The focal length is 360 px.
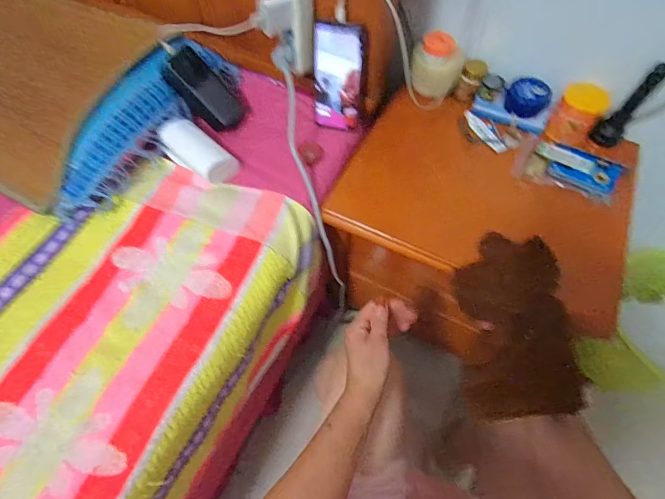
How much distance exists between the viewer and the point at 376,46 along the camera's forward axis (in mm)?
552

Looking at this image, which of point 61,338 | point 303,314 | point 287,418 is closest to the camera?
point 61,338

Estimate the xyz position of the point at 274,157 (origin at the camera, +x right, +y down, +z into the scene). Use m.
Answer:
(-0.100, -0.158, 0.620)

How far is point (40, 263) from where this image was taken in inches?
20.47

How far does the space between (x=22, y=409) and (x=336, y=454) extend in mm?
383

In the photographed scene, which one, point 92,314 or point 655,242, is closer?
point 92,314

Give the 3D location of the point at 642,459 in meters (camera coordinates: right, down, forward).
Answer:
(0.649, 0.441, 0.754)

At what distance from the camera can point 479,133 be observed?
2.110 ft

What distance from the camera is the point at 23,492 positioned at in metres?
0.390

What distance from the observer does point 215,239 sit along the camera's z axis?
1.726 feet

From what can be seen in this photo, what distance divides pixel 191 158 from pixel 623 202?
682 millimetres

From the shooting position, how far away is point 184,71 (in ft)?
1.971

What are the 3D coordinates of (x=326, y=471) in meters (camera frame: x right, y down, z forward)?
(-0.006, 0.209, 0.338)

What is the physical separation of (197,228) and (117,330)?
0.559 ft

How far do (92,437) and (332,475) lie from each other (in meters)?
0.285

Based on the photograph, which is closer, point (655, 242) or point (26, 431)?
point (26, 431)

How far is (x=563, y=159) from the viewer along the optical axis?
1.963 feet

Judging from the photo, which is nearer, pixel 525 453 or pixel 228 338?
pixel 525 453

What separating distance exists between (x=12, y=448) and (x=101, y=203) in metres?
0.324

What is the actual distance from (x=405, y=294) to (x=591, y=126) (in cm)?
43.1

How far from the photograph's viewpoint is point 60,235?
53.7 centimetres

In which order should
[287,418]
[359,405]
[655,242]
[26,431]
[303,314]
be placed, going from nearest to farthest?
[359,405] → [26,431] → [303,314] → [287,418] → [655,242]

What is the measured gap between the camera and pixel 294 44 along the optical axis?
545 millimetres
